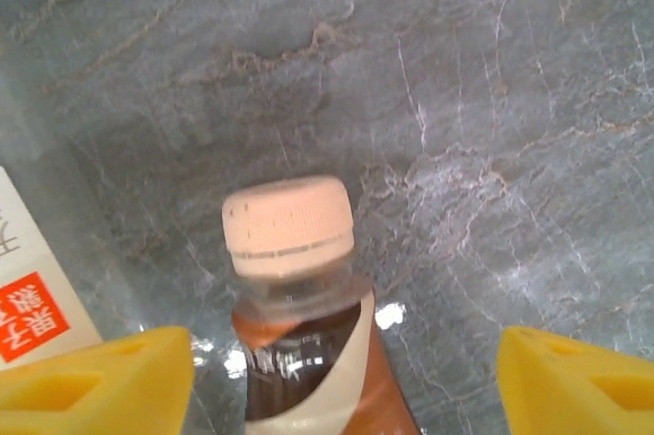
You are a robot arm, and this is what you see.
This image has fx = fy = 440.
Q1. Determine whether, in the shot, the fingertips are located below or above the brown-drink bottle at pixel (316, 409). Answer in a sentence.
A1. In the shot, the fingertips are above the brown-drink bottle at pixel (316, 409).

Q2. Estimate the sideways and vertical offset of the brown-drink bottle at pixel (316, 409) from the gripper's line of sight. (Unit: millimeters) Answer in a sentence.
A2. Depth aside, aligning with the brown-drink bottle at pixel (316, 409) needs a move of 6 millimetres to the left and 19 millimetres down.

